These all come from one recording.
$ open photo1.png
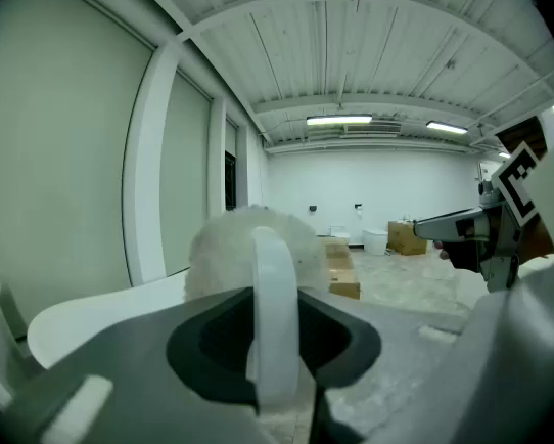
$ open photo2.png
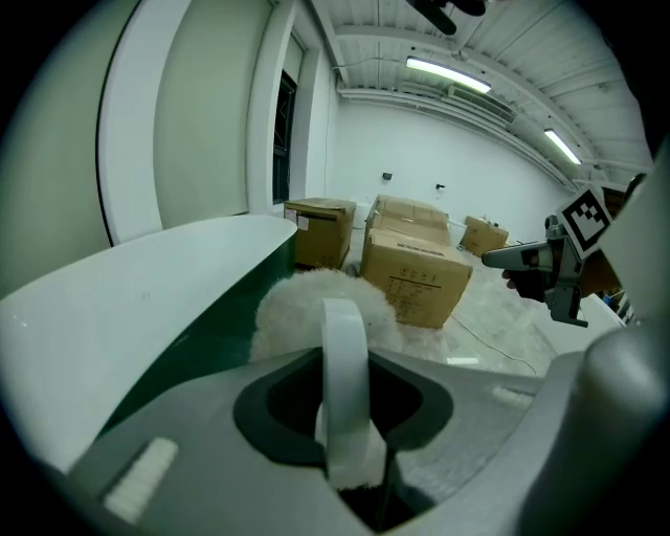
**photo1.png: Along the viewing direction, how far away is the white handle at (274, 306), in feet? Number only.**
0.3

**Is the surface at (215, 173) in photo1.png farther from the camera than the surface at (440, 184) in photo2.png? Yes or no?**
No

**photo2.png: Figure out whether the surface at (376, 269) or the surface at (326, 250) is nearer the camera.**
surface at (376, 269)

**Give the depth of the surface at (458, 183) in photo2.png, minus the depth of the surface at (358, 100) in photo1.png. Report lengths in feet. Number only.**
2.2

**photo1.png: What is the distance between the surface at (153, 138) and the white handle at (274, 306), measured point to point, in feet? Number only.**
4.2

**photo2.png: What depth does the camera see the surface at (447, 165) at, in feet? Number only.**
7.5

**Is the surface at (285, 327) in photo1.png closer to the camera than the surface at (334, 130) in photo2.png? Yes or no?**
Yes

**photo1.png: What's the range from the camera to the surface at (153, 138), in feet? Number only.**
2.6

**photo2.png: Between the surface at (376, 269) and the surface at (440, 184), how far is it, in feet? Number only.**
9.6

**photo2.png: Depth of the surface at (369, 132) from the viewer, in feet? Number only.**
7.5

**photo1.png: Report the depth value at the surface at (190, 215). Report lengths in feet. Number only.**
4.6

